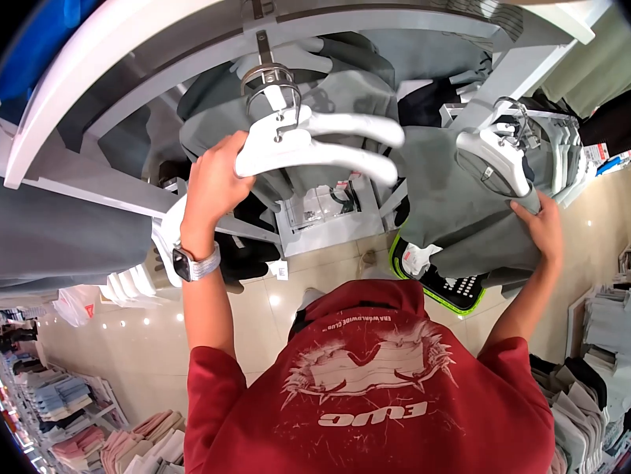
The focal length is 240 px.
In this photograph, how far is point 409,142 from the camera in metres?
0.458

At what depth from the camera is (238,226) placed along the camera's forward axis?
143.0cm

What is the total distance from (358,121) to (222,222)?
1297 mm

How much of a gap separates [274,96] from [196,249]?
19.8 centimetres

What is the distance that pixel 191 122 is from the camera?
372mm

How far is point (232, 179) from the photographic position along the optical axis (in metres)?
0.278

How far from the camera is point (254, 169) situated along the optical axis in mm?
286

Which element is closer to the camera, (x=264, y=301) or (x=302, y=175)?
(x=302, y=175)

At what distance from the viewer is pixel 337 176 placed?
0.984 m

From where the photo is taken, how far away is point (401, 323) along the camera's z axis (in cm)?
35.6

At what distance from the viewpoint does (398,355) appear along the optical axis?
0.277m

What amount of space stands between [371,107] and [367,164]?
185mm

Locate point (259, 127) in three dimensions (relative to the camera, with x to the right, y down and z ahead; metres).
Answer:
(-0.068, -0.129, 0.260)

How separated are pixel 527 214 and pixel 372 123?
0.301 meters

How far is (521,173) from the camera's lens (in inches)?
10.34

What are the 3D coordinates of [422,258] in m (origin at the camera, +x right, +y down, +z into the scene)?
(0.574, 0.114, 1.213)

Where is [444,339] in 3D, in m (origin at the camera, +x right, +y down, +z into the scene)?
(0.168, 0.135, 0.265)

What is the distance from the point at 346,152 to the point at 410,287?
1.135 feet

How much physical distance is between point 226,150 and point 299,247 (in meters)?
1.151
